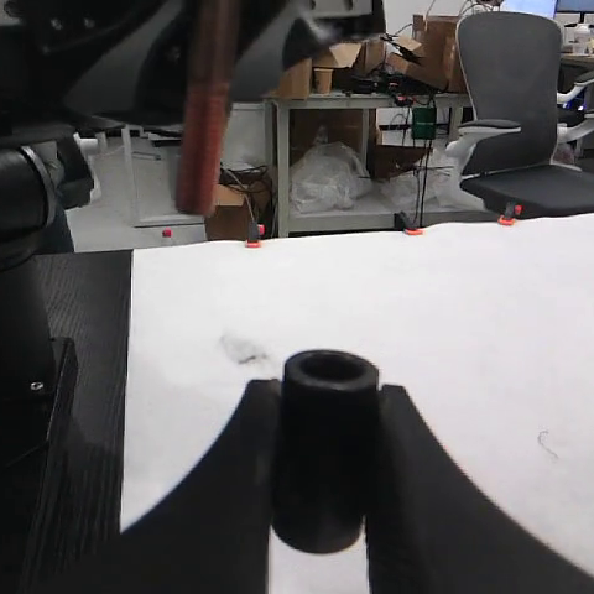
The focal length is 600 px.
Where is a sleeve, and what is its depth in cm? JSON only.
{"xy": [326, 452], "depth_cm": 11.0}
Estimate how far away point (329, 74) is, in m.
2.263
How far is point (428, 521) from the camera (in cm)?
7.8
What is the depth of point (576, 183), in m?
2.057
